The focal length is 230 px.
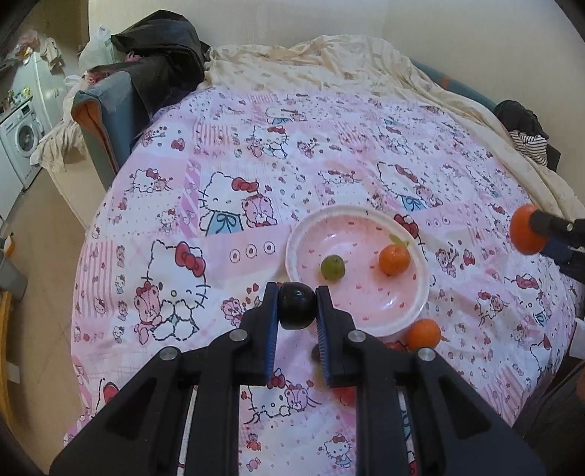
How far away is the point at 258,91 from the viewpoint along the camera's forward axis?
72.4cm

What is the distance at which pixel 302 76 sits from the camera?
0.860m

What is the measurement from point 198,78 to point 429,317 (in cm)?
114.3

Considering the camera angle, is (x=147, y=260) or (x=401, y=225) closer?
(x=147, y=260)

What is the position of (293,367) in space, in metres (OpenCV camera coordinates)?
(0.000, 0.133, 0.212)

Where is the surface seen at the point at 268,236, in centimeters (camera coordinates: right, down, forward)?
(-3.1, -0.2, 30.1)

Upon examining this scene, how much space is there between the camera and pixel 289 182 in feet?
1.239

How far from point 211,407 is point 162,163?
38.9cm

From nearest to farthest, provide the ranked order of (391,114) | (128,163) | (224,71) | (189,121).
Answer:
(128,163), (189,121), (391,114), (224,71)

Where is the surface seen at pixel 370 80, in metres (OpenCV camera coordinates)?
(0.404, -0.817, 0.949)

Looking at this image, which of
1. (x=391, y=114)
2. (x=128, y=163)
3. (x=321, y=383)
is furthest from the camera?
(x=391, y=114)

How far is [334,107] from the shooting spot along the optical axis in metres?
0.618

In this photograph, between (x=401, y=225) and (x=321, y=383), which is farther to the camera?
(x=401, y=225)

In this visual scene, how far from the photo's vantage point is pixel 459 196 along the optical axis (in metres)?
0.397

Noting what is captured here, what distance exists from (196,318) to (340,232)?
229mm

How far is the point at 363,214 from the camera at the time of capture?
0.341 m

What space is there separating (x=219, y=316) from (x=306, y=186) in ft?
0.802

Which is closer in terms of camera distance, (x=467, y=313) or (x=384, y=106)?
(x=467, y=313)

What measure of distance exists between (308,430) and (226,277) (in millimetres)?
198

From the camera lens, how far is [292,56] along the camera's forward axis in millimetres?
1025

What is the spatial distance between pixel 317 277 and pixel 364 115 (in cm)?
53.6

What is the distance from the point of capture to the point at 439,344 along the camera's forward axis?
23.0 centimetres

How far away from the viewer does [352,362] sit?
0.230 ft
